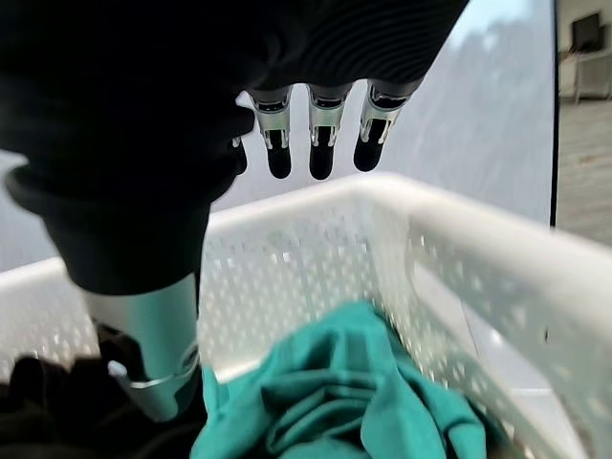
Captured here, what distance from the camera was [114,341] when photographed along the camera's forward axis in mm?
63

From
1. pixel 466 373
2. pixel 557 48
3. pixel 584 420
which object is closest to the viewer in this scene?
pixel 584 420

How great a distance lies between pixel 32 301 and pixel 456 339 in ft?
0.955

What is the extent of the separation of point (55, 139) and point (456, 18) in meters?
0.078

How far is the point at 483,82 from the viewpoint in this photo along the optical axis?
14.11 inches

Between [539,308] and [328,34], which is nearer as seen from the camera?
[328,34]

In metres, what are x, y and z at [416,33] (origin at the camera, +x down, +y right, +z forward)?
(-0.045, 0.027, 0.065)

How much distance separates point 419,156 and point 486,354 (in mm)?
306

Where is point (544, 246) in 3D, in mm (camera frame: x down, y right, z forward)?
(2, 120, 143)

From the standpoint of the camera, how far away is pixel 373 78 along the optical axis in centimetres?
7.9

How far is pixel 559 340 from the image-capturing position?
123mm

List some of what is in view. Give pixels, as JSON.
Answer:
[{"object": "teal garment", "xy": [344, 401]}]

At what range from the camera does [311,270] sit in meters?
0.243

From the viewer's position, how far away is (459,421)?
0.457ft

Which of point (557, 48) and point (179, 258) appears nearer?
point (179, 258)

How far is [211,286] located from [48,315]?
12.7cm

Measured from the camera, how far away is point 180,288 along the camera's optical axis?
0.202 ft

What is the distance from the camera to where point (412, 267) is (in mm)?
182
